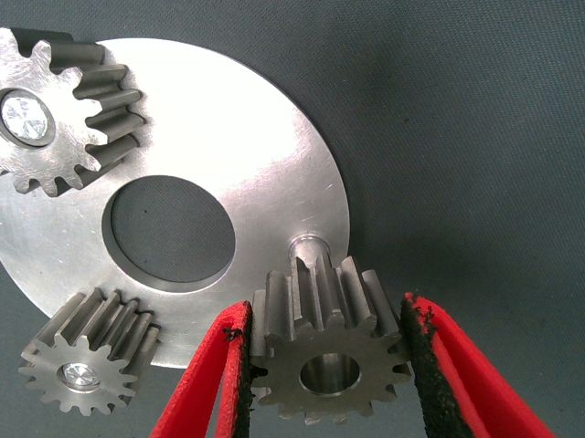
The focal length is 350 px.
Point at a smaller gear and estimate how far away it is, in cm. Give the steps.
Position in the image: (88, 358)
Edges: (51, 318), (135, 390)
Size in the image = √((135 - 51)² + (390 - 318)²) = 111 px
Actual size ≈ 4.1 cm
Depth = focal length · actual size / size in the image = 350 · 4.1 / 111 = 12.9 cm
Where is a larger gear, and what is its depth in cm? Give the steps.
Position in the image: (68, 122)
Edges: (71, 37), (71, 186)
Size in the image = 186 - 37 = 149 px
Actual size ≈ 3.9 cm
Depth = focal length · actual size / size in the image = 350 · 3.9 / 149 = 9.2 cm
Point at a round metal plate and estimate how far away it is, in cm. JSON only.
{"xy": [222, 131], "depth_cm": 11.6}
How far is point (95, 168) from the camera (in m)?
0.093
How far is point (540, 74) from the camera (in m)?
0.119
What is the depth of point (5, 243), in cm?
13.1
